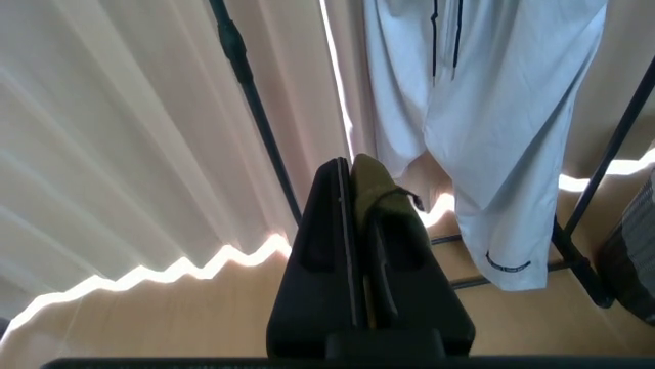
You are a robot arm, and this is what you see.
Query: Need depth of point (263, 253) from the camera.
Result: Close to 111.1 cm.
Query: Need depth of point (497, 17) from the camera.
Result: Close to 39.2 cm.
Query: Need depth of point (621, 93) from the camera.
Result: Close to 74.8 cm.
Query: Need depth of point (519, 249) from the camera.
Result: Close to 59.0 cm.
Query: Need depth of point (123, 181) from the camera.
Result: Close to 81.3 cm.
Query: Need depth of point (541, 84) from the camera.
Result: Close to 36.5 cm.
